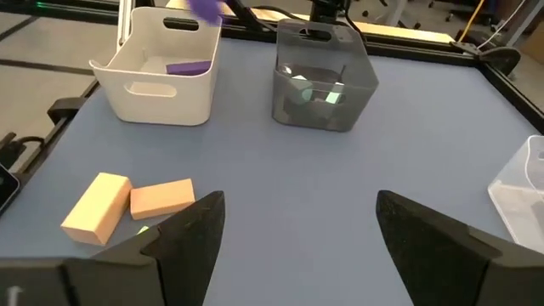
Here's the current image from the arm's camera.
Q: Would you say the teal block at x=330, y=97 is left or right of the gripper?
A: right
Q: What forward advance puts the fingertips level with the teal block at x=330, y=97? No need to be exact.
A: roughly 26 cm
